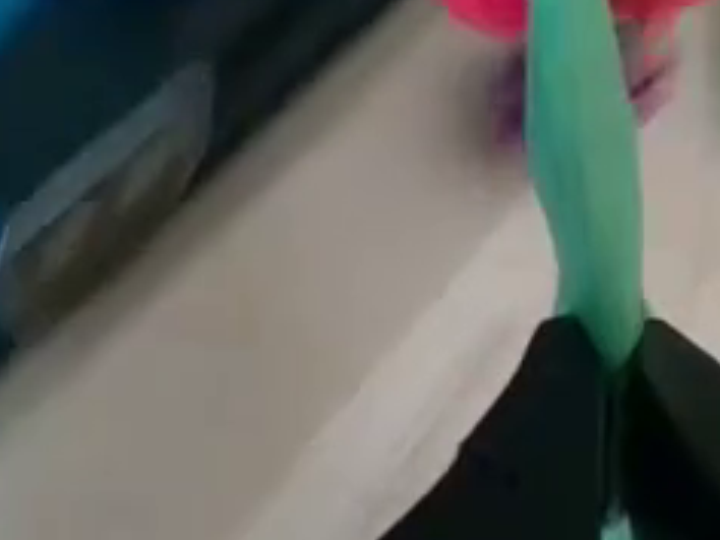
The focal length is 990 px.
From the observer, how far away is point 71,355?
195 mm

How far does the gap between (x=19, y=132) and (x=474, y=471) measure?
96 millimetres

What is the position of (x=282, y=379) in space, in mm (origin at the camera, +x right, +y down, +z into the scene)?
(-15, 22, 202)

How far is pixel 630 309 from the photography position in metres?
0.099

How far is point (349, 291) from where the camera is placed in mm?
209

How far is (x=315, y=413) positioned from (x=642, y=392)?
0.123 m

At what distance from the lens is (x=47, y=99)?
0.145 m

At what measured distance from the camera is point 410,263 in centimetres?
21.3

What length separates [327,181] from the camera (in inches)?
8.39

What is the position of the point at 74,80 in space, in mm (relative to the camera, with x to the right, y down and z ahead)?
(-40, -27, 147)

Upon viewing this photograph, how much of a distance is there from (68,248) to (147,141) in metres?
0.023

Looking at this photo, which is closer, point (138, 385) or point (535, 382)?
point (535, 382)

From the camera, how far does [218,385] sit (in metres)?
0.199

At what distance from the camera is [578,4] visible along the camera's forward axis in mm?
98

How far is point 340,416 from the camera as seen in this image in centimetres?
20.3

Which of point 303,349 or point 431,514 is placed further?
point 303,349

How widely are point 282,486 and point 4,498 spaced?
0.049 m

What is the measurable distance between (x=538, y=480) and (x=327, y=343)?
0.455ft

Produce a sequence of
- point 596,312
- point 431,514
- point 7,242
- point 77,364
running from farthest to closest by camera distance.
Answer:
point 77,364 > point 7,242 > point 596,312 > point 431,514

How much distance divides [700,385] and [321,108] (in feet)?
0.477

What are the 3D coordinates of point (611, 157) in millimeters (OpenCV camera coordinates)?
(26, -12, 100)

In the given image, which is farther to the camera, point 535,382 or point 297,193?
point 297,193

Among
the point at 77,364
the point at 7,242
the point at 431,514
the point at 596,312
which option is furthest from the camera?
the point at 77,364
